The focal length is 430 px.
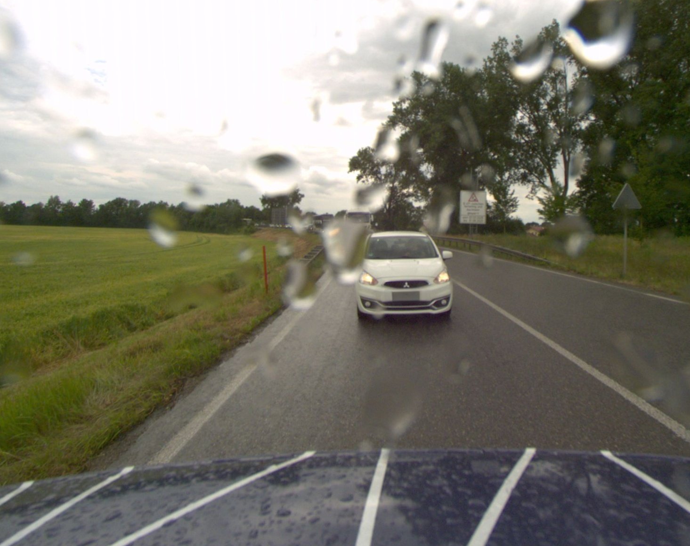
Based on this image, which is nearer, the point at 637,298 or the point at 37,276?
the point at 637,298

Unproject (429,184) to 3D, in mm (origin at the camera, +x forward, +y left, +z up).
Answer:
(65924, -13688, 13996)

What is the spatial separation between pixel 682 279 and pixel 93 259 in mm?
34630

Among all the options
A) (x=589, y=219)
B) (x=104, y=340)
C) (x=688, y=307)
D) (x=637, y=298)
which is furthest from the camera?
(x=589, y=219)

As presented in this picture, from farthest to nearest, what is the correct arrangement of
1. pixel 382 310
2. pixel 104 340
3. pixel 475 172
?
pixel 475 172 > pixel 104 340 > pixel 382 310

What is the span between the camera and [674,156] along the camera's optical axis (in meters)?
37.1

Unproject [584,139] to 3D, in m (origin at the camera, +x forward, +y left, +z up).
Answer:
(59.29, -36.11, 19.81)

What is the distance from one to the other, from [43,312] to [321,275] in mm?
7771

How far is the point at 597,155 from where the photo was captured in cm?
5189

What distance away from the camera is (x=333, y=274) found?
15678mm

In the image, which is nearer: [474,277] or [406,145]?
[474,277]

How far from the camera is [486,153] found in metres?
72.8

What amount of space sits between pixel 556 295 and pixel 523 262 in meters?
8.24

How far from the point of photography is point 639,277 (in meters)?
12.4

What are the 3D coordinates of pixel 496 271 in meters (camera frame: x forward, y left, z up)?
(14.95, -5.52, 0.05)

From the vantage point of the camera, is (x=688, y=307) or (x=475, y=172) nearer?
(x=688, y=307)

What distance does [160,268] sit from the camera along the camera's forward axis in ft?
86.8

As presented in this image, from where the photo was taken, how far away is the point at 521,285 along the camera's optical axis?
37.7 ft

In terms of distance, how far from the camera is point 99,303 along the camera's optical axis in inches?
539

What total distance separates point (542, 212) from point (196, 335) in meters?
32.2

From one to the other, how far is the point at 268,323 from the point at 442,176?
65735 mm

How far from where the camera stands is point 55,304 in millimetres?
13734

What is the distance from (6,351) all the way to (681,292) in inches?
554
